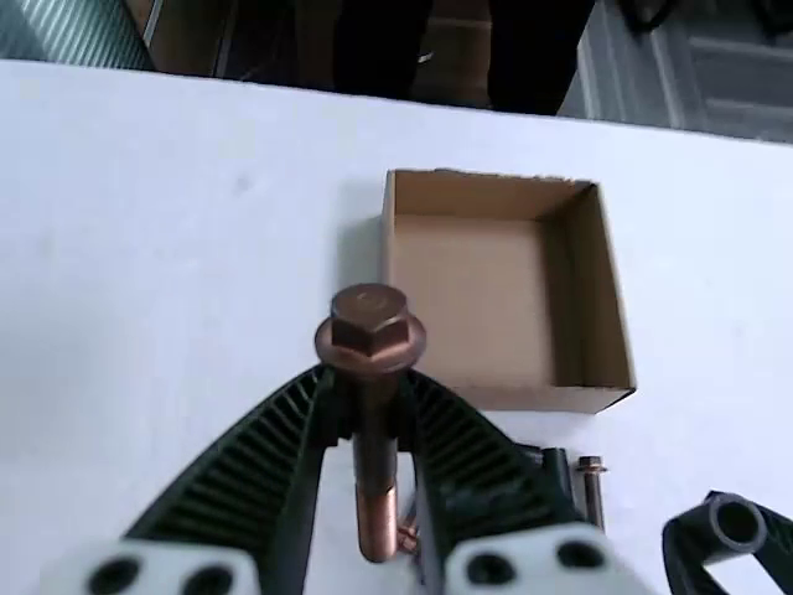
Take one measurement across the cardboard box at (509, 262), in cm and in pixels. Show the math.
True size ≈ 17.1 cm
Endpoints: (509, 177), (509, 408)
Size in pixels = 408 - 177 = 231 px
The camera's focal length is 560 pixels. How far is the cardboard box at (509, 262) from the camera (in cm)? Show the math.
Depth = focal length * true size / size in pixels = 560 * 17.1 / 231 = 41.5 cm
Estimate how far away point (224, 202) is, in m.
0.449
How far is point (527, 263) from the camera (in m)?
0.447
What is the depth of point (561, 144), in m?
0.519
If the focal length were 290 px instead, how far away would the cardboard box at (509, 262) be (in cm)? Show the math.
Depth = focal length * true size / size in pixels = 290 * 17.1 / 231 = 21.5 cm
